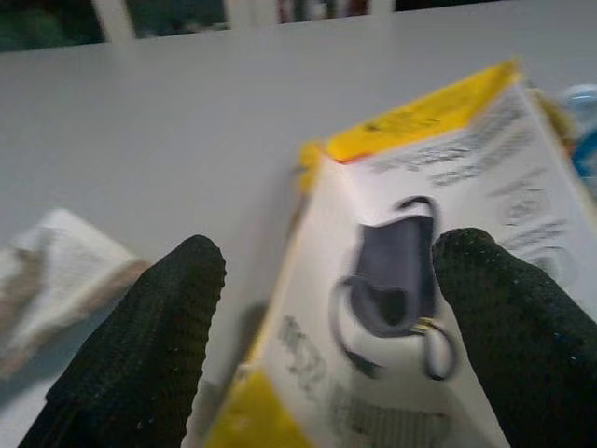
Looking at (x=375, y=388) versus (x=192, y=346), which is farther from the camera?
(x=375, y=388)

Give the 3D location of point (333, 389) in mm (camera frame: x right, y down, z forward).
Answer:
(10, 51, 116)

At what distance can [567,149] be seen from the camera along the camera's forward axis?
6.15 inches

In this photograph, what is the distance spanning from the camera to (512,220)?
0.477ft

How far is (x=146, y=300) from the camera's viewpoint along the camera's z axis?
7.0 centimetres

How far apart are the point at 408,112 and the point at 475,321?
156mm

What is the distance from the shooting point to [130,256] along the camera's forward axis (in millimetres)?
153

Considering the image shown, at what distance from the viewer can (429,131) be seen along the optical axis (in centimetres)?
20.1

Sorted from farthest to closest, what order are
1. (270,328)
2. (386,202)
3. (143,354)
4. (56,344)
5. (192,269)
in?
(386,202) → (56,344) → (270,328) → (192,269) → (143,354)

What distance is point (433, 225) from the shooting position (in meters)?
0.171

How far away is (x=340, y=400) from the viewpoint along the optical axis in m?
0.114

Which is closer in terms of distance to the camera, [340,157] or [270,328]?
[270,328]

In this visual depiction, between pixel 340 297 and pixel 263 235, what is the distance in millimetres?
57

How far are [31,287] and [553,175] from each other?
195 millimetres

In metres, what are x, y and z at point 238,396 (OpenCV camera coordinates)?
(-0.016, 0.044, 0.096)

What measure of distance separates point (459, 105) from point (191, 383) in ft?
0.614

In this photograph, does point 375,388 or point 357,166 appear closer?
point 375,388

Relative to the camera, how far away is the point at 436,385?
0.118 meters

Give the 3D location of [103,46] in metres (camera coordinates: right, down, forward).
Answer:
(-0.334, -0.300, 0.640)

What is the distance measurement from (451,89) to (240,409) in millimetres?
190

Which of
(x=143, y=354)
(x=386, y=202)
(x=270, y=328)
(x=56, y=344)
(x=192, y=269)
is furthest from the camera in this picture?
(x=386, y=202)

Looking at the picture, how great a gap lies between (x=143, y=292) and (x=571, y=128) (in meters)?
0.179

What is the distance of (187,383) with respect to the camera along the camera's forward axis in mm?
74
